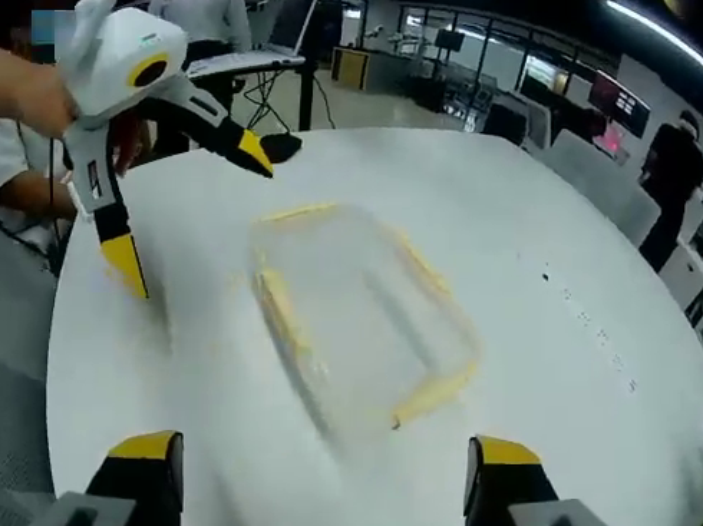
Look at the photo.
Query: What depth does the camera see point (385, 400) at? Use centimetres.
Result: 21.3cm.
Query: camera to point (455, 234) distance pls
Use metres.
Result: 0.387m.
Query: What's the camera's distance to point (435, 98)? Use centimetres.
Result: 369.0cm.
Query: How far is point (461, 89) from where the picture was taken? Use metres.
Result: 3.527m.
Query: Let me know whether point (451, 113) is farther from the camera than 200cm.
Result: Yes.
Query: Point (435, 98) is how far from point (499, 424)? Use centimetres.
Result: 440.0cm.
